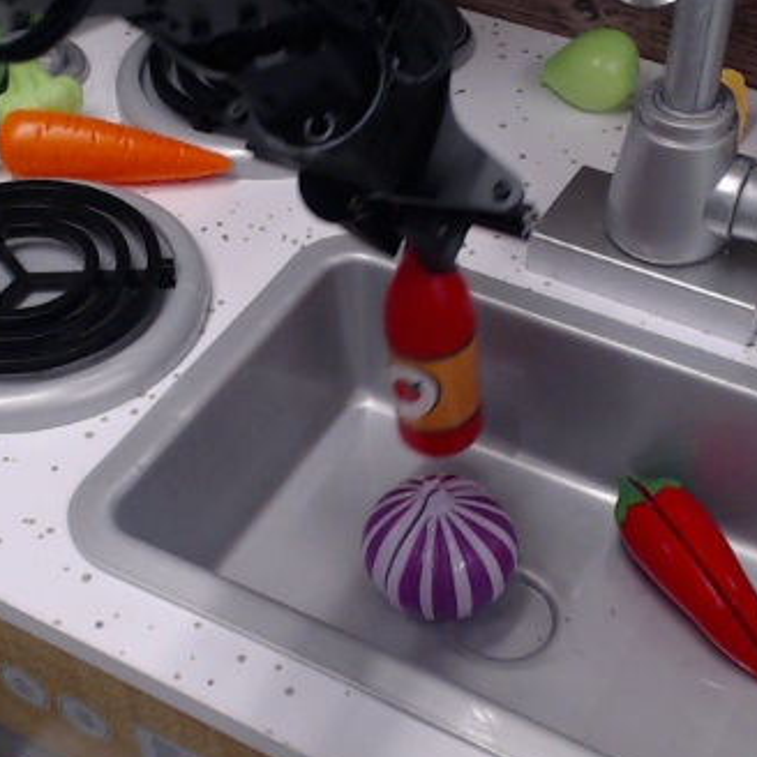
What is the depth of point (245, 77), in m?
0.354
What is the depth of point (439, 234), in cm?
43.1
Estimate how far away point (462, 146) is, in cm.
41.5
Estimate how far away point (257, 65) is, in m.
0.349
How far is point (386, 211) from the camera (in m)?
0.481
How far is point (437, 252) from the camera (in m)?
0.445
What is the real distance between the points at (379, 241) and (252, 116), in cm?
10.8
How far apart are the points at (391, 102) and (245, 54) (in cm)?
5.8
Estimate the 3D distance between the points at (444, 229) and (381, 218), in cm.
5.2
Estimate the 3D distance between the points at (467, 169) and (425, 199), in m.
0.015
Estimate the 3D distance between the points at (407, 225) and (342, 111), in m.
0.062
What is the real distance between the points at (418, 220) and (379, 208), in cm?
4.9
